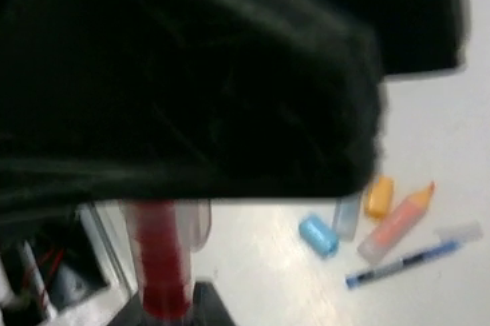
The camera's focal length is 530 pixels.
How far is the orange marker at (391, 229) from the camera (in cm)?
54.1
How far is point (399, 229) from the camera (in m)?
0.523
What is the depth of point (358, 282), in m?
0.523
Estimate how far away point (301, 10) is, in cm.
6.1
